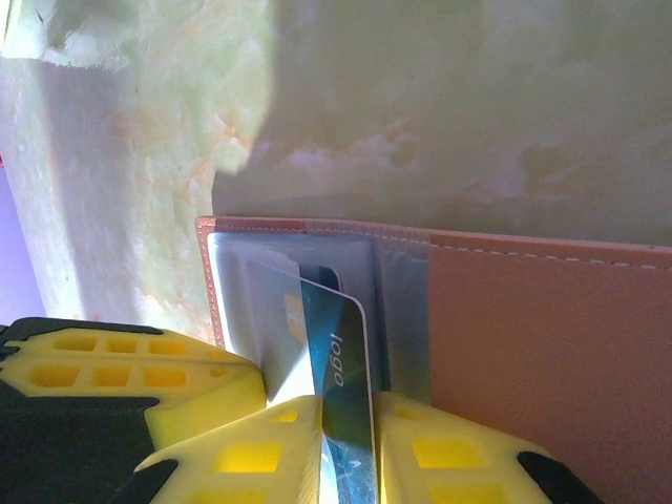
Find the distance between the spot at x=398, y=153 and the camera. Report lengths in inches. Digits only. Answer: 3.5
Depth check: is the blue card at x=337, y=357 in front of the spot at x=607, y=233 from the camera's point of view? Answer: no
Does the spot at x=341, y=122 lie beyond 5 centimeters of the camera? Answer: yes
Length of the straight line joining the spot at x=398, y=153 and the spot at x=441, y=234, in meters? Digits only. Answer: 0.020
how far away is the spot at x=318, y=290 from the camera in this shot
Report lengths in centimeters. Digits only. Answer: 8.8
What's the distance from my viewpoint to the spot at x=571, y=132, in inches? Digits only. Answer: 2.5
